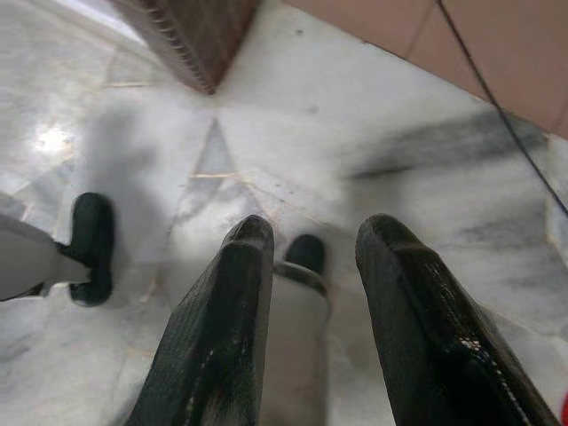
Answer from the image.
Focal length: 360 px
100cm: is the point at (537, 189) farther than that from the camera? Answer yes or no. No.
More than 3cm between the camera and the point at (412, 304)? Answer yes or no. Yes.
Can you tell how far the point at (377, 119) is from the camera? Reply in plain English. The depth of the point at (377, 119) is 63.6cm.
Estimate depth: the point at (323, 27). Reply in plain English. The depth of the point at (323, 27) is 64.2cm.
